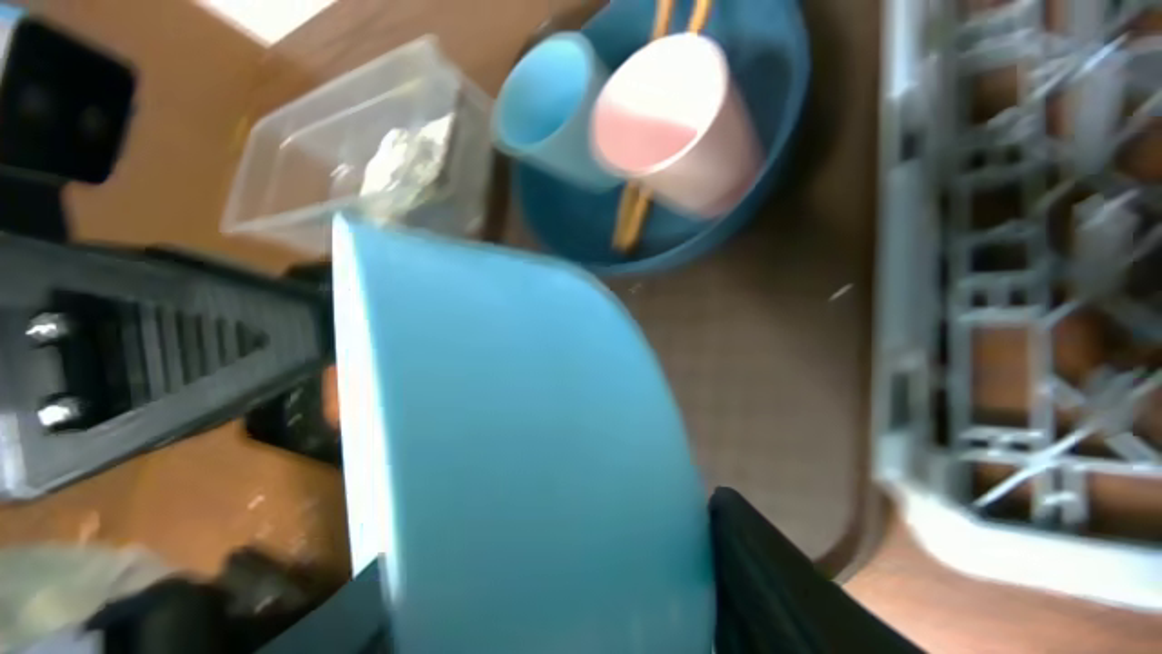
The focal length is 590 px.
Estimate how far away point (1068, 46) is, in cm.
25.7
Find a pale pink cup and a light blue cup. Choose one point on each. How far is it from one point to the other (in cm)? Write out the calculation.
Pale pink cup: at (656, 128), depth ≈ 33.9 cm
Light blue cup: at (554, 82), depth ≈ 37.9 cm
Gap in the image plane ≈ 7.4 cm
Depth gap = 37.9 - 33.9 = 4.0 cm
Total distance = sqrt(gap in the image plane^2 + depth gap^2) = sqrt(7.4^2 + 4.0^2) = 8.4 cm
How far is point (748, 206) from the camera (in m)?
0.312
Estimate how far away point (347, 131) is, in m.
0.616
